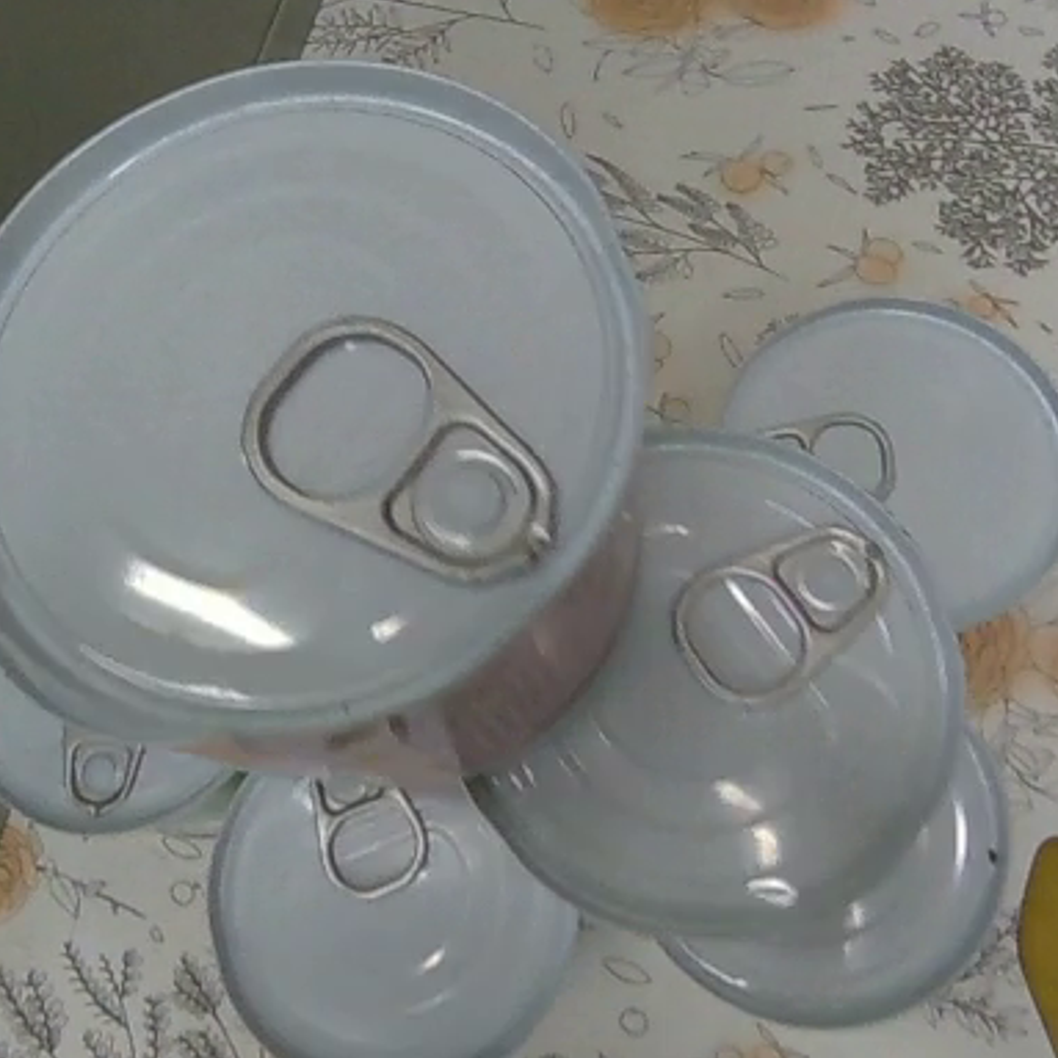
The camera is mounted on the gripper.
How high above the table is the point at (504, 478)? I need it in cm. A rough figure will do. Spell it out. Nineteen centimetres.
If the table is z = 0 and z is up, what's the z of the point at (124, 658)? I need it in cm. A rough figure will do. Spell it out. Nineteen centimetres.
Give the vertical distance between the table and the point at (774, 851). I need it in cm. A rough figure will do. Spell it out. Twelve centimetres.
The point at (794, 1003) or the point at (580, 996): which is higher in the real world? The point at (794, 1003).
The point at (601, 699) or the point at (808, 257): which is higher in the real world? The point at (601, 699).
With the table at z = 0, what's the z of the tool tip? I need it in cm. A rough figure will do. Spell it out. Eighteen centimetres.
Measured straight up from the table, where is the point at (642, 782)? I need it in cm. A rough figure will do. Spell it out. Twelve centimetres.
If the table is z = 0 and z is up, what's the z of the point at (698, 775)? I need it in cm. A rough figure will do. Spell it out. Twelve centimetres.
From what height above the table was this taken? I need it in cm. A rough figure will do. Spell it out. Twenty-eight centimetres.
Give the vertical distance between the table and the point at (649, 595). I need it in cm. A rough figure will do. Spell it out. Twelve centimetres.
